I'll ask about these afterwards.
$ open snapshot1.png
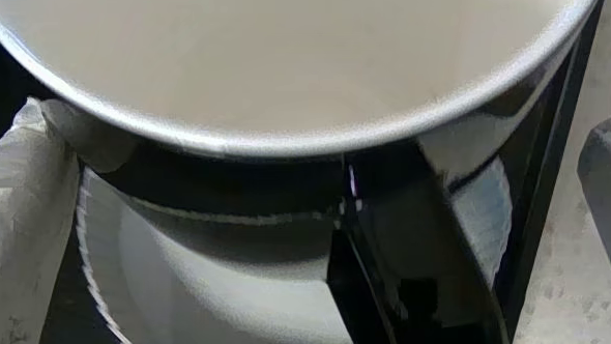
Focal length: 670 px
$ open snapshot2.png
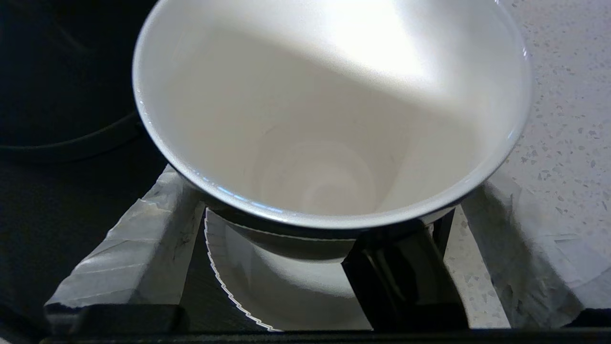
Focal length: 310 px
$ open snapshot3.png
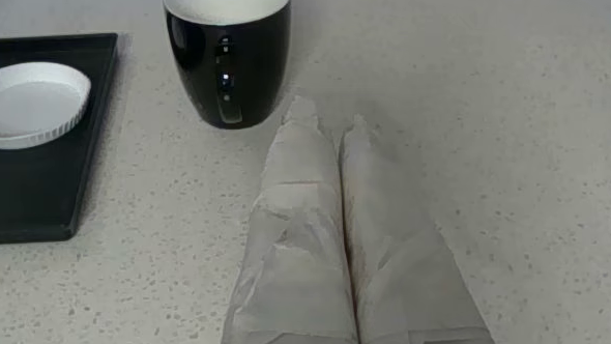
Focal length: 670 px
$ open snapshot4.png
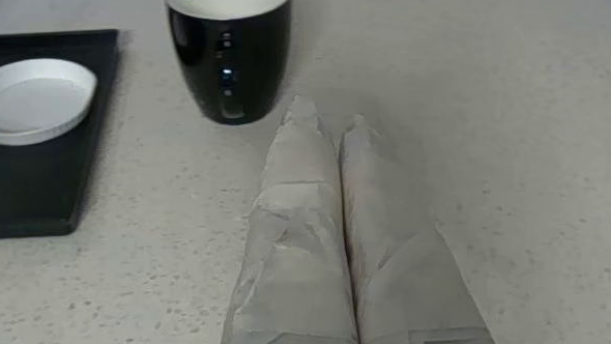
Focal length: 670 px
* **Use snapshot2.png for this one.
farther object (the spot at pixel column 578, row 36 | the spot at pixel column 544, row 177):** the spot at pixel column 578, row 36
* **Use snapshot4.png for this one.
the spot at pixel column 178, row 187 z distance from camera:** 44.6 cm
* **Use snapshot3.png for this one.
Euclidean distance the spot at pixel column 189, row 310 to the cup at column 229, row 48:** 17.3 cm
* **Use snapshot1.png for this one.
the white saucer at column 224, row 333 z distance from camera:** 15.7 cm
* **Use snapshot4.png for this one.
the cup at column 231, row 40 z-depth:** 43.8 cm
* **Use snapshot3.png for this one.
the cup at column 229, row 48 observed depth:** 44.0 cm
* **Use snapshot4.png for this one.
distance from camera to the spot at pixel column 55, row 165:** 45.8 cm
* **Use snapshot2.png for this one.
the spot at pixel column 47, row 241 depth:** 14.3 cm
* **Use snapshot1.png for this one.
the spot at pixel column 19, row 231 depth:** 8.7 cm
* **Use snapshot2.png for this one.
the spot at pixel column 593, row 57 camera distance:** 20.0 cm
